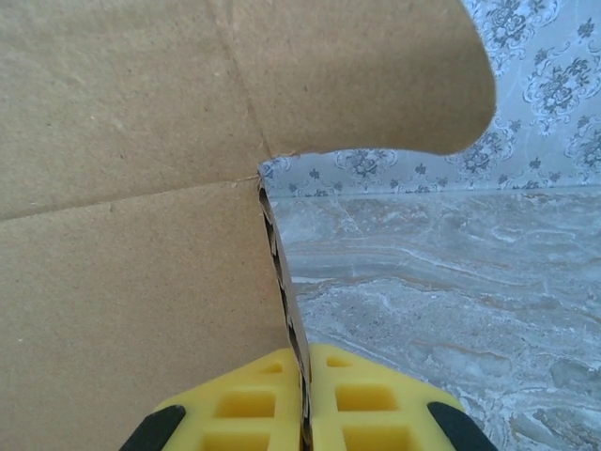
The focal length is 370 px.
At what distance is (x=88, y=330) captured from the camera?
0.10 meters

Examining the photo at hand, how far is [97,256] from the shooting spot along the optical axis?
0.299 feet

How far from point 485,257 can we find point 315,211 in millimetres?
169

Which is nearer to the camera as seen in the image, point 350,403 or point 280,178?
point 350,403

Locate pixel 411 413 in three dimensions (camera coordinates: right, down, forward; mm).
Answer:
(18, 31, 60)

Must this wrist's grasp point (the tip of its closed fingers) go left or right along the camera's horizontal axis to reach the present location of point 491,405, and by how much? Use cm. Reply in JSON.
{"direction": "right", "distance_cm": 12.4}

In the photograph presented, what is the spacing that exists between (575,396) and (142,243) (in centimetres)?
28.2

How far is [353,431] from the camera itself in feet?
0.19

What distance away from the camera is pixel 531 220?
0.35 m

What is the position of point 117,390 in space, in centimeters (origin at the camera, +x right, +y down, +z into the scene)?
(-5.8, 5.1, 11.4)

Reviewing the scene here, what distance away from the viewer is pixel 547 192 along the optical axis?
0.37 meters

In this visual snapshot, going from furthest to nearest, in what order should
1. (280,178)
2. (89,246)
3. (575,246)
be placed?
(280,178) > (575,246) > (89,246)

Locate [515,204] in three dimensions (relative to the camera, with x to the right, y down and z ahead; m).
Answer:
(0.212, -0.022, 0.363)

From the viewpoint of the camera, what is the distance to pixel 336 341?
284 mm

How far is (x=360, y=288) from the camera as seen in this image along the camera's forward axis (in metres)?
0.32

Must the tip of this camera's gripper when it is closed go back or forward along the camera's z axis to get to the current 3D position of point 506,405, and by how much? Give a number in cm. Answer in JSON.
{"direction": "forward", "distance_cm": 14.4}

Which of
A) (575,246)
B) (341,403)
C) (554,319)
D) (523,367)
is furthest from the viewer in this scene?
(575,246)

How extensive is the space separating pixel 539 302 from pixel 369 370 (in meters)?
0.27

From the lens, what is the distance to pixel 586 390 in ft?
0.78

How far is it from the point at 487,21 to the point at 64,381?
0.36 m

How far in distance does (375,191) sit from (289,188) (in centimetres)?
9.9

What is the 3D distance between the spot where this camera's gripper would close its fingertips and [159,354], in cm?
4.4

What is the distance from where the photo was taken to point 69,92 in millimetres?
72

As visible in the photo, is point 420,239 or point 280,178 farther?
point 280,178

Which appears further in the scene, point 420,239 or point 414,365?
point 420,239

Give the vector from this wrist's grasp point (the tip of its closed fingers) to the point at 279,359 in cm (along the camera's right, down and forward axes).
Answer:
(-0.6, -0.5, -1.0)
